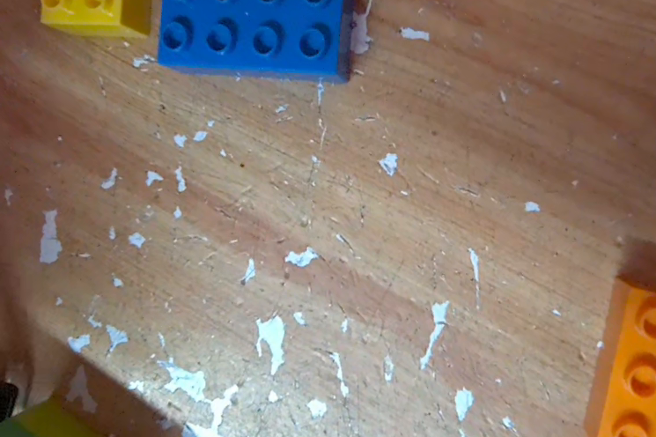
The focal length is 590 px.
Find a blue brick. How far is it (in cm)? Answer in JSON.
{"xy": [247, 20], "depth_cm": 20.0}
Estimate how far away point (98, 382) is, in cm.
22.8
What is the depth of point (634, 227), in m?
0.19
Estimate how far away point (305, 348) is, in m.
0.21
